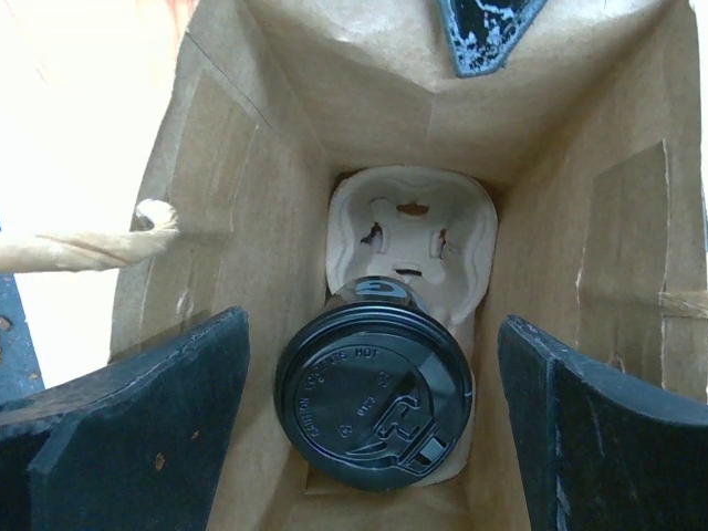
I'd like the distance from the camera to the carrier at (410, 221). 28.0cm
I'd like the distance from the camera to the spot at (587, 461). 7.6cm
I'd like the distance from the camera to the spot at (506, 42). 12.9cm
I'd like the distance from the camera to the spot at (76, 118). 30.3cm
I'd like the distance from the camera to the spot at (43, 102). 29.7cm
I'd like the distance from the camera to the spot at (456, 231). 27.6cm
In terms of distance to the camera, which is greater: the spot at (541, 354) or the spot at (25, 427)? the spot at (541, 354)
